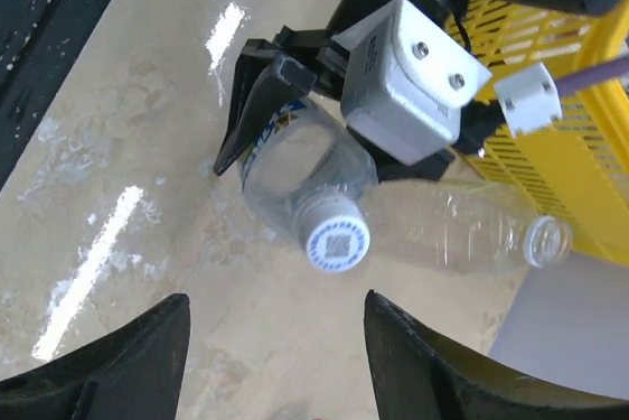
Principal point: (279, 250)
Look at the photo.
Query: Compute the offset of the bottle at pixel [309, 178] from the fingertips (where they meet when closed) in the camera frame, x right, y down, z forward, in millimetres.
Result: (16, -54, 72)
